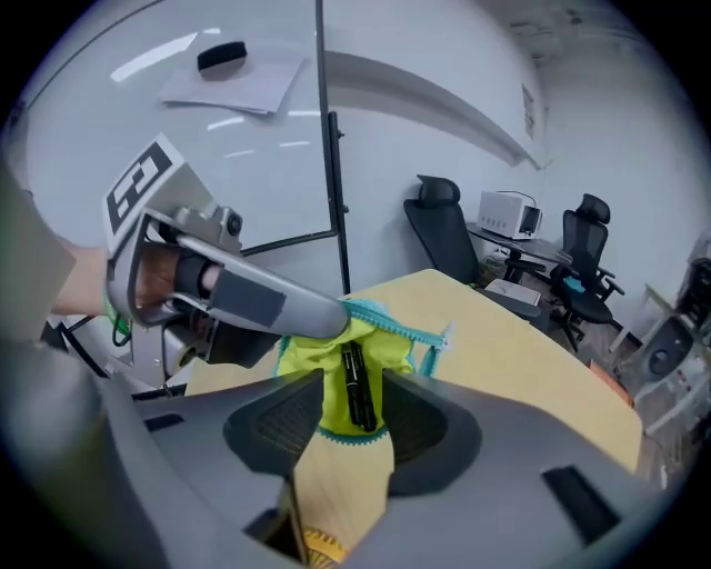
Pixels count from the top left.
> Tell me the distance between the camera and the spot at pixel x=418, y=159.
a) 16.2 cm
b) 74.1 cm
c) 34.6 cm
b
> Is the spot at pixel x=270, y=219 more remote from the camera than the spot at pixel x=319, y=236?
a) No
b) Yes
a
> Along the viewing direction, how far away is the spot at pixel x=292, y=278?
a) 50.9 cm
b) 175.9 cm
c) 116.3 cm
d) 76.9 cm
d
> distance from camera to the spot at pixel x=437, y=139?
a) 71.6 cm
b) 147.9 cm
a
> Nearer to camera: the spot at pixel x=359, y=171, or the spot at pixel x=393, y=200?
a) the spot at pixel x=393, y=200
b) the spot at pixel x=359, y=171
b
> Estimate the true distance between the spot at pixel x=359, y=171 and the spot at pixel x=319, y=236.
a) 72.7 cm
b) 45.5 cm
b
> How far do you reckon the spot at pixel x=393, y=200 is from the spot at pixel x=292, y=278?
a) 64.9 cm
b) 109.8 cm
a
